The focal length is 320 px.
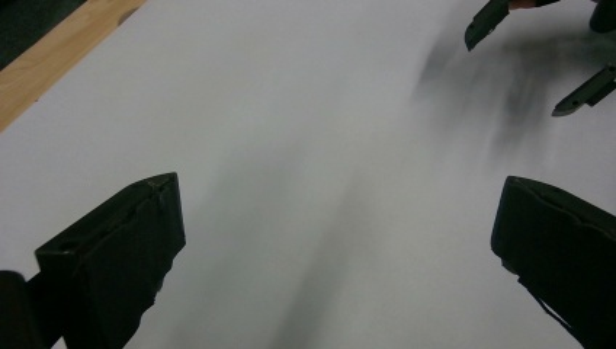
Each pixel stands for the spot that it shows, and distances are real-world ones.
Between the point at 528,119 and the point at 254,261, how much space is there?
267mm

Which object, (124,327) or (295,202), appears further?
(295,202)

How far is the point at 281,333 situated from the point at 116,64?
0.973 feet

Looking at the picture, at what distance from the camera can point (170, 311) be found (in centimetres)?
21.3

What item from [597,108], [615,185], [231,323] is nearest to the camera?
[231,323]

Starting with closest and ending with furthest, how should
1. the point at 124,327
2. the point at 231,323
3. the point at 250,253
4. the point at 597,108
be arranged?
the point at 124,327 < the point at 231,323 < the point at 250,253 < the point at 597,108

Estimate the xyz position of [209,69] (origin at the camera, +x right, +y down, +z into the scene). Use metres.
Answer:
(-0.097, -0.104, 0.310)

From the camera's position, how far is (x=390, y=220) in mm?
241

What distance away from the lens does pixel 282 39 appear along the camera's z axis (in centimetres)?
32.8

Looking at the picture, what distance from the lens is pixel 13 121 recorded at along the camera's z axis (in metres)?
0.287

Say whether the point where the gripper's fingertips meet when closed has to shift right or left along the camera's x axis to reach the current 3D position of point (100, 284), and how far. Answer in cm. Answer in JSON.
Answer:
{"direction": "left", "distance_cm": 4.8}

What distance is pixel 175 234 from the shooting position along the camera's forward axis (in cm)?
8.4

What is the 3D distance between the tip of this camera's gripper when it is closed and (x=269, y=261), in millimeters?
132

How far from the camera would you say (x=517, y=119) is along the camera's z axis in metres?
0.281

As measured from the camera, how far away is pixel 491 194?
250 mm

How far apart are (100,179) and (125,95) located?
0.289 feet

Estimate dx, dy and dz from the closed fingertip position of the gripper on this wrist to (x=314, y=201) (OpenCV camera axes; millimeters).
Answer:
(-5, 13, 135)

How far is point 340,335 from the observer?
0.206 meters

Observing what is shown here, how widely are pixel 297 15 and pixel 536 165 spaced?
10.82 inches

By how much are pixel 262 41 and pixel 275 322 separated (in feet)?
0.869

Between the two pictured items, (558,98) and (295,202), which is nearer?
(295,202)

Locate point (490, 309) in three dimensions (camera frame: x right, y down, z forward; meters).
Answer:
(0.124, 0.091, 0.212)

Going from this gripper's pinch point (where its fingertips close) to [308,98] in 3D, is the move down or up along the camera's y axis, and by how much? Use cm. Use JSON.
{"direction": "up", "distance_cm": 7.9}

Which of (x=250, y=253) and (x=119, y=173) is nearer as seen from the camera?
(x=250, y=253)

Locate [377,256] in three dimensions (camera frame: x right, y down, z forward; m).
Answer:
(0.050, 0.059, 0.228)

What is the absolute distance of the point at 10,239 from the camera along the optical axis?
236 millimetres
